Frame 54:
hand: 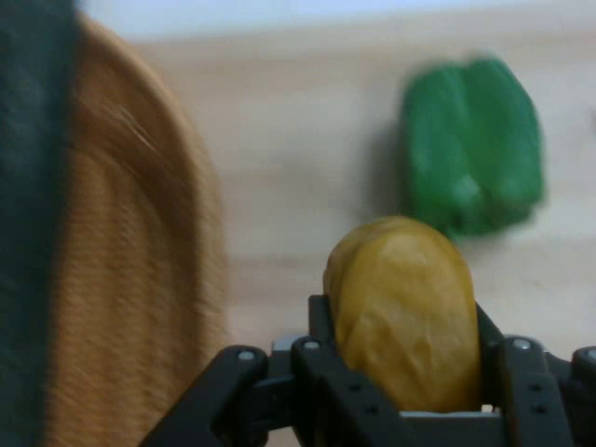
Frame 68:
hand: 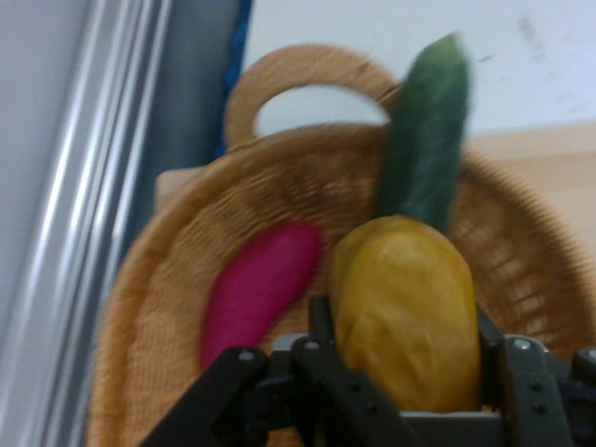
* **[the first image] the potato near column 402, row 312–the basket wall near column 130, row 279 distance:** 0.215 m.
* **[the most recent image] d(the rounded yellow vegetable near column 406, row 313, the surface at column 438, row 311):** 0.008 m.
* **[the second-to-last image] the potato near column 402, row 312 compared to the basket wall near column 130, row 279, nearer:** The potato.
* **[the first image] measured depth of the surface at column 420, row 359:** 0.138 m.
